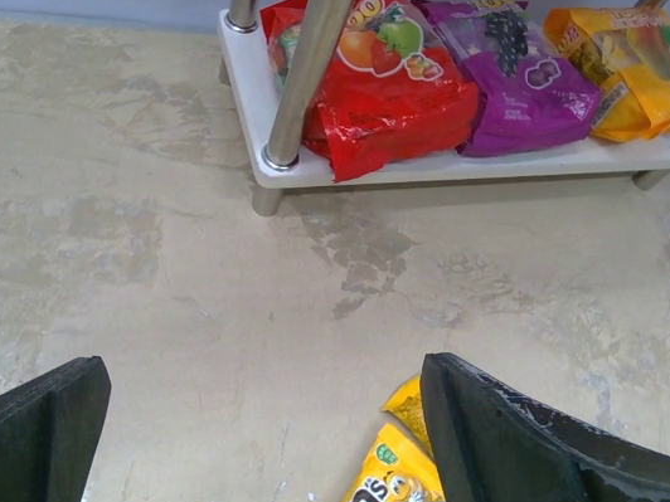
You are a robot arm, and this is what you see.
With x increasing toward the image's left edge, which of the red pouch at (394, 105) or the purple pouch at (539, 102) has the smaller x?
Answer: the purple pouch
If this photo is mirrored horizontally, which side of the red pouch at (394, 105) will the purple pouch at (539, 102) be on, left or right?
Answer: left
